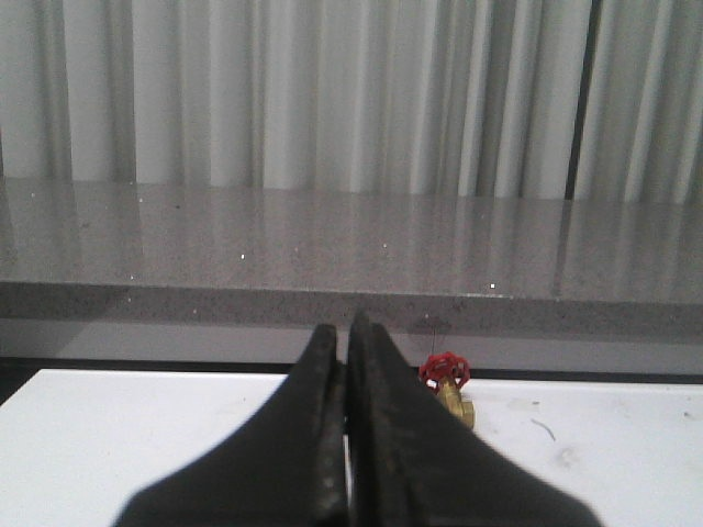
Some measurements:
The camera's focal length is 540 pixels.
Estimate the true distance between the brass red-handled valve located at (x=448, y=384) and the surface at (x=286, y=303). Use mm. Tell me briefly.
Best guess: 185 mm.
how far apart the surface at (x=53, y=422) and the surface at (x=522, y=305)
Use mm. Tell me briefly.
Estimated: 463 mm.
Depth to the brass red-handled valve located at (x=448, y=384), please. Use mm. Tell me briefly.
Approximately 525 mm.
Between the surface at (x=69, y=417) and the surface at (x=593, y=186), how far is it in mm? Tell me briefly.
Around 1100 mm, point to point.
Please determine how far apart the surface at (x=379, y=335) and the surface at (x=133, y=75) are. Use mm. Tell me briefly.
It comes to 1139 mm.
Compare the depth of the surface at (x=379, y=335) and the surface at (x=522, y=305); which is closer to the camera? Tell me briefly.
That would be the surface at (x=379, y=335).
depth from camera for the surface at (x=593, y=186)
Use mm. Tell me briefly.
Its depth is about 1203 mm.
